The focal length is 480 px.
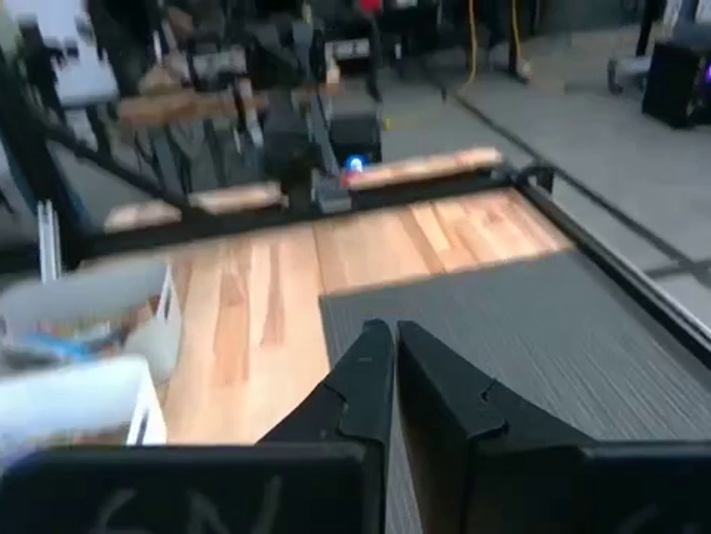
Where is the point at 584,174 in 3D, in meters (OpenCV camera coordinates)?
(1.309, -0.530, 2.744)

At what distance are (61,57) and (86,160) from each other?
54.39 inches

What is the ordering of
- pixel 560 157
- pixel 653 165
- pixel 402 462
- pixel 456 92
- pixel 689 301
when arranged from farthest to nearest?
pixel 456 92 → pixel 560 157 → pixel 653 165 → pixel 689 301 → pixel 402 462

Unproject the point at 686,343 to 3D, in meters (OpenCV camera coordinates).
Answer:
(0.338, 0.078, 0.489)

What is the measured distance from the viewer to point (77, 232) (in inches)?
29.10

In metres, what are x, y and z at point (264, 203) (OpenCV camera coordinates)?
(-0.158, -0.110, 0.839)

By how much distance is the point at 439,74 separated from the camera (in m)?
4.85

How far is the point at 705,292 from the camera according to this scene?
1.82 meters

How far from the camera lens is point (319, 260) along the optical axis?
700 mm

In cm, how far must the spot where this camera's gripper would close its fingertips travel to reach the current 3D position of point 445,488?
4.2

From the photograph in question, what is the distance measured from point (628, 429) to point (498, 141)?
123.02 inches

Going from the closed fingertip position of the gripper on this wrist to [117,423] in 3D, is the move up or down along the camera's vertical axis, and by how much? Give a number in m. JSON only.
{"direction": "down", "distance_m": 0.130}

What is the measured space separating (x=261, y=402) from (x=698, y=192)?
9.055 ft

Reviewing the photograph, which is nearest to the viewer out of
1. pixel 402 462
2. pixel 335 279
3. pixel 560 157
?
pixel 402 462

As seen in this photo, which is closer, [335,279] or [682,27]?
[335,279]

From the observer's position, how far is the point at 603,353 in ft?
1.62

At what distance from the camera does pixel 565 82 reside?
13.999 ft

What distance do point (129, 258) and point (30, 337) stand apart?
251 millimetres

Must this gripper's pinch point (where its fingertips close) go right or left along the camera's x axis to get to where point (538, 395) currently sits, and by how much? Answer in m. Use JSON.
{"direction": "right", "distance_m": 0.164}

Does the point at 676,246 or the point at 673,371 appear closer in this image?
the point at 673,371

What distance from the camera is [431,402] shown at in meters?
0.07

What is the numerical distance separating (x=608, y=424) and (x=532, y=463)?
0.45 m

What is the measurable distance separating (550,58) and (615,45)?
2.239 ft

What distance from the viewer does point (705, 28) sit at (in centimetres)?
314.5

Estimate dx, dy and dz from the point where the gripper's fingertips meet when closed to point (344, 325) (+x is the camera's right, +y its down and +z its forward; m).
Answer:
(-0.024, 0.052, 0.465)

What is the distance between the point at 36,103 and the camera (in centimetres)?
65.7

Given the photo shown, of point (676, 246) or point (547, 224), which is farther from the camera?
point (676, 246)
